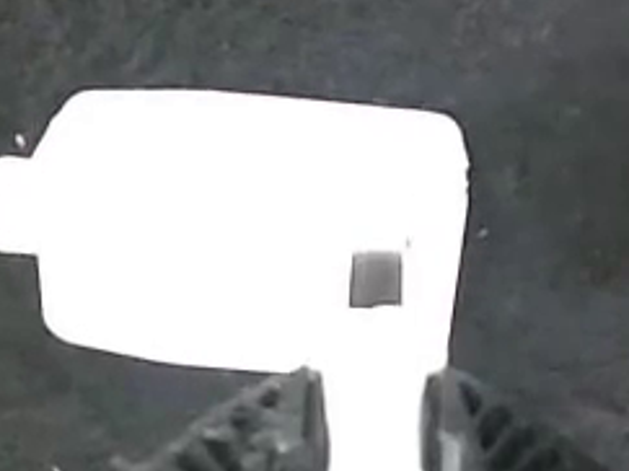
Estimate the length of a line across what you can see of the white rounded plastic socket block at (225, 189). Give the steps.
Real size ≈ 3.4 cm
Edge pixels: (211, 365), (234, 94)
Size in the image = √((234 - 211)² + (365 - 94)²) = 272 px
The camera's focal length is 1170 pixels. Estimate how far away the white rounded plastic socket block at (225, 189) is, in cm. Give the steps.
Distance from the camera = focal length × real size / size in the image = 1170 × 3.4 / 272 = 14.6 cm
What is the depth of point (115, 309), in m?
0.146
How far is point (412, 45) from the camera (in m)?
0.135
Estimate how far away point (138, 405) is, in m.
0.170
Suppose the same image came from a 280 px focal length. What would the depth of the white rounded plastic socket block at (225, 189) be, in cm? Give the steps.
Distance from the camera = focal length × real size / size in the image = 280 × 3.4 / 272 = 3.5 cm
